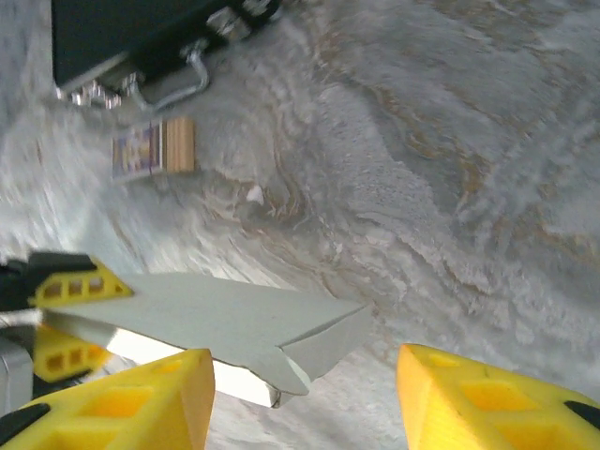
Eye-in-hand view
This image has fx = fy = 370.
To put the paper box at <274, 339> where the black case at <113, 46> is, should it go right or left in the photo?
Left.
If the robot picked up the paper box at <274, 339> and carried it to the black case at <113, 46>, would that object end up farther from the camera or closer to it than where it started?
Farther.
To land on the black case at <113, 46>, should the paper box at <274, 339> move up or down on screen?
Up.
